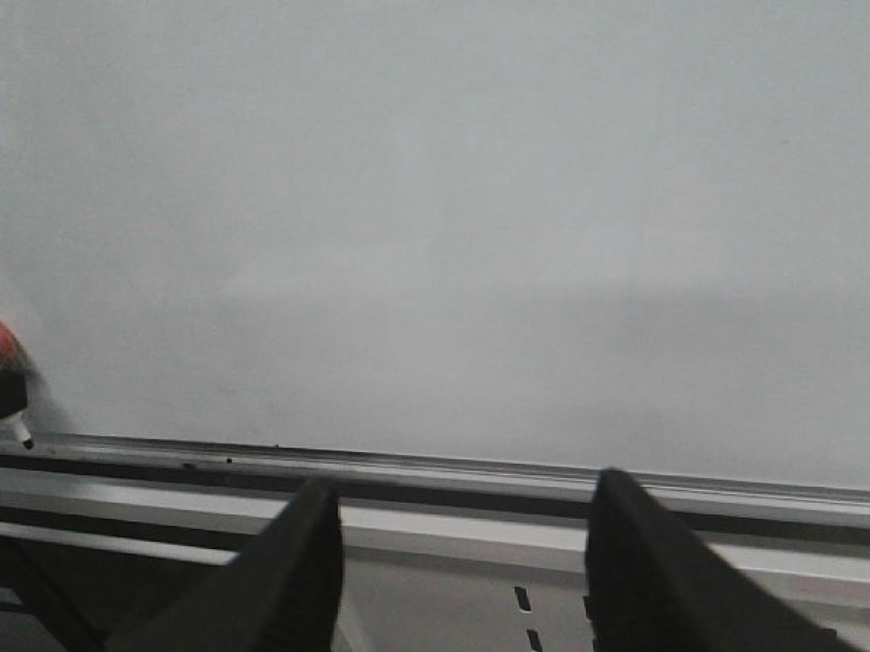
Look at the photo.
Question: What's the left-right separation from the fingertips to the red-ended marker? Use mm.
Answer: 251 mm left.

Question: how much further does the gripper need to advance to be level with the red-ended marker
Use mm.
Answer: 266 mm.

